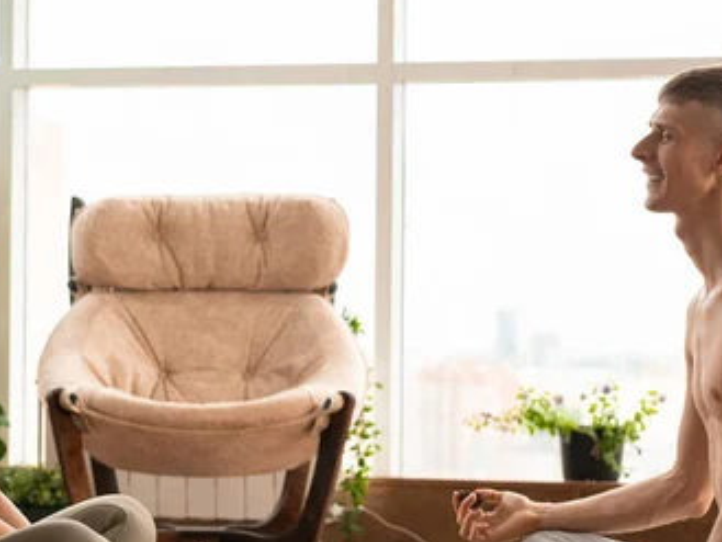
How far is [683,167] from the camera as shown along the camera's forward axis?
3077 mm

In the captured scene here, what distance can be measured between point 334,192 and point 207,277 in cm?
82

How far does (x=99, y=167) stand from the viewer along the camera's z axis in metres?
6.36

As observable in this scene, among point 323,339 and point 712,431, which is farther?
point 323,339

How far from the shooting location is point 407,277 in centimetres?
624

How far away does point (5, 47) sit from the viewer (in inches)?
249

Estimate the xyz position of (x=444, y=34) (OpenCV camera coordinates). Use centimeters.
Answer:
(28, -80, 623)

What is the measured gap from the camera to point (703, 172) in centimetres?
307

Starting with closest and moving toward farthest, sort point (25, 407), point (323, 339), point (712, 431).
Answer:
point (712, 431) → point (323, 339) → point (25, 407)

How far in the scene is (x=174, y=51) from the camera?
6340 mm

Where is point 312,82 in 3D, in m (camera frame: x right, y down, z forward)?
(-0.16, -0.64, 6.23)

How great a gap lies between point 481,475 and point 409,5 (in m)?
1.61

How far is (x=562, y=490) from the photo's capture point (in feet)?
18.7

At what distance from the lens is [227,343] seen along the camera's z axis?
555cm

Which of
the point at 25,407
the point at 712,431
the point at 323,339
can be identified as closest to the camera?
the point at 712,431

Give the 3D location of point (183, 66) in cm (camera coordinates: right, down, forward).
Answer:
(-61, -70, 629)

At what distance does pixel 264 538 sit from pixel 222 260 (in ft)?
3.14

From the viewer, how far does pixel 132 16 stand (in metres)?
6.37

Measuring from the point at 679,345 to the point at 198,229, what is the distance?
1.64 meters

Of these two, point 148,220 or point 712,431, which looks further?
point 148,220

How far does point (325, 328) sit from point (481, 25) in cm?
138

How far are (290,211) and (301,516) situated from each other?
99 cm

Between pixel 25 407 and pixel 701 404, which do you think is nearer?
pixel 701 404
